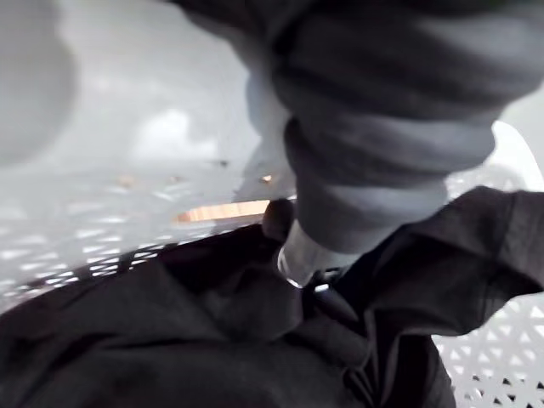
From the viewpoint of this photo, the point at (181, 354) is 13 centimetres away.
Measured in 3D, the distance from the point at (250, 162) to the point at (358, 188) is 4 centimetres.
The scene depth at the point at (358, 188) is 6 centimetres.
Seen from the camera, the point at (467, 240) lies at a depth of 12 centimetres.
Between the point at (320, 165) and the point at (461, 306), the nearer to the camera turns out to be the point at (320, 165).
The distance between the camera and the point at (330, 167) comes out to 6 centimetres.
